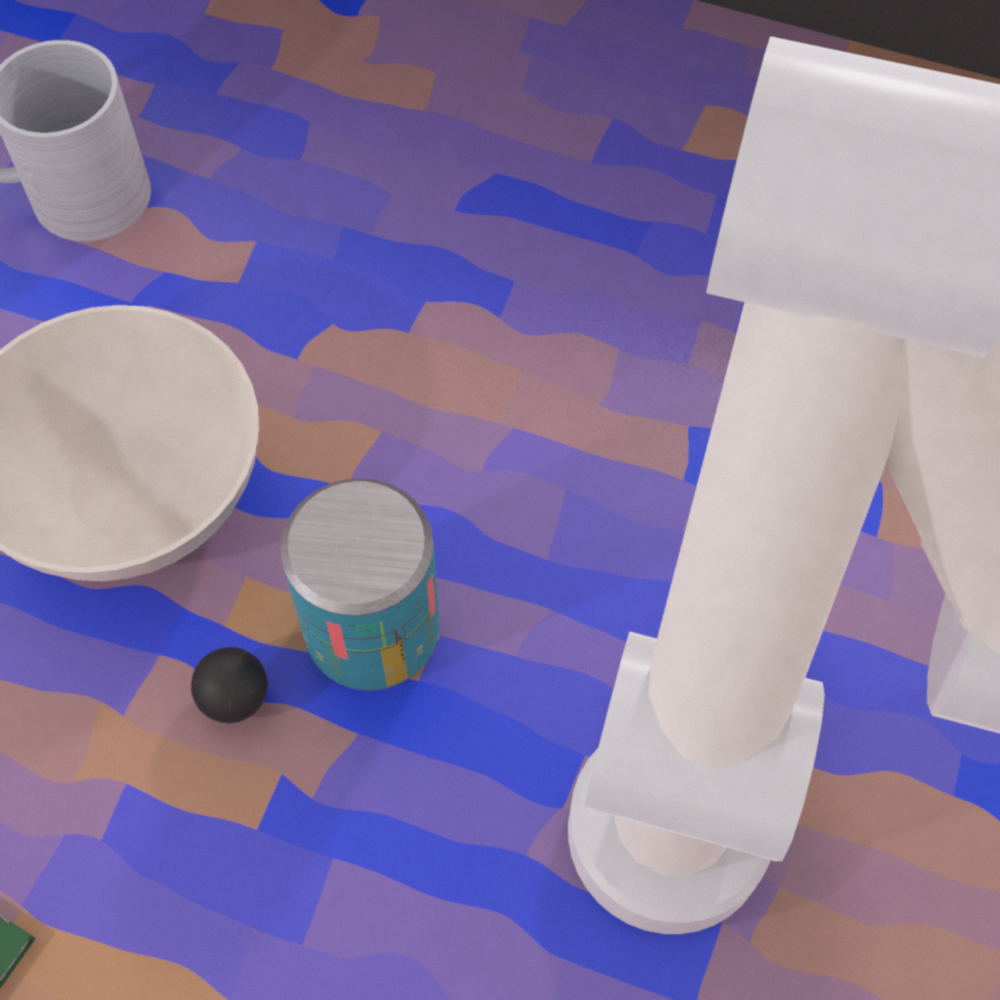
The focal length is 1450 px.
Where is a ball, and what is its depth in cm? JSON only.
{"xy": [229, 685], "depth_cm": 74.4}
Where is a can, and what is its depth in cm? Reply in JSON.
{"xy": [363, 582], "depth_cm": 69.2}
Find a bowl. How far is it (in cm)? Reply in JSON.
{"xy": [120, 441], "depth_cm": 85.0}
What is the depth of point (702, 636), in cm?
54.0
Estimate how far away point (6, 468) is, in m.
0.817
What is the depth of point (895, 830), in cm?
74.9
